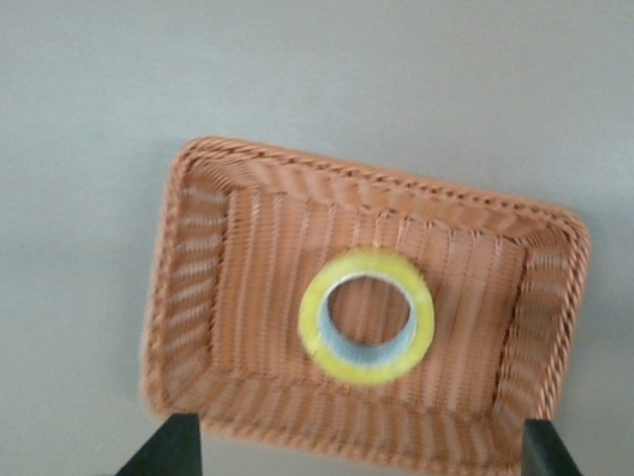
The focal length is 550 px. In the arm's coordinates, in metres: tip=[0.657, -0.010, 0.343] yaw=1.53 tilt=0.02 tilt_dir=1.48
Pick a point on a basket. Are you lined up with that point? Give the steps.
Basket: pixel (194, 266)
Where the gripper would land: (378, 276)
Gap right in the picture ≈ -0.158 m
Gap up in the picture ≈ 0.018 m
Picture right, in the arm's axes = (cos(yaw), sin(yaw)) = (cos(1.53), sin(1.53)) = (0.041, 0.999)
Picture up, in the arm's axes = (-sin(yaw), cos(yaw)) = (-0.999, 0.041)
Move = gap right × picture right + gap up × picture up = -0.158 × (0.041, 0.999) + 0.018 × (-0.999, 0.041) = (-0.024, -0.157) m
Goal = tip + move = (0.657, -0.010) + (-0.024, -0.157) = (0.633, -0.167) m
Distance to move = √((-0.024)² + (-0.157)²) = 0.159 m
Lined up (within 0.02 m)? 0.159 ≥ 0.02, so no
